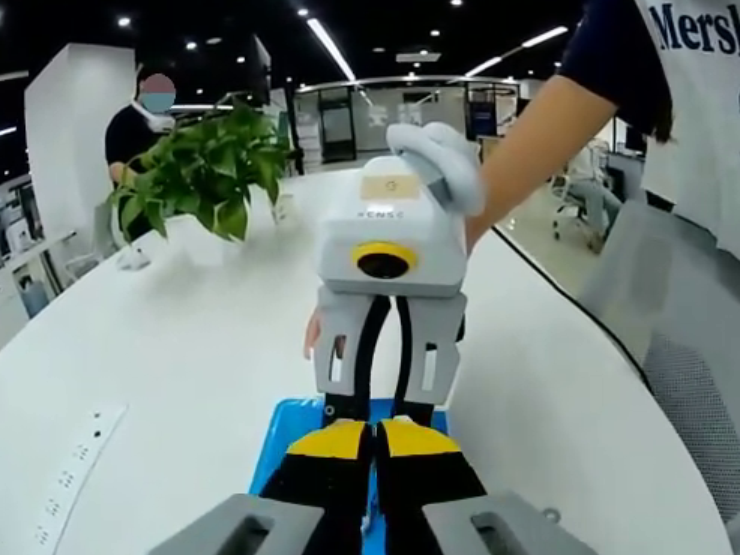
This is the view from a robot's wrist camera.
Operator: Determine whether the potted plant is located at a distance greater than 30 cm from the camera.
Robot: yes
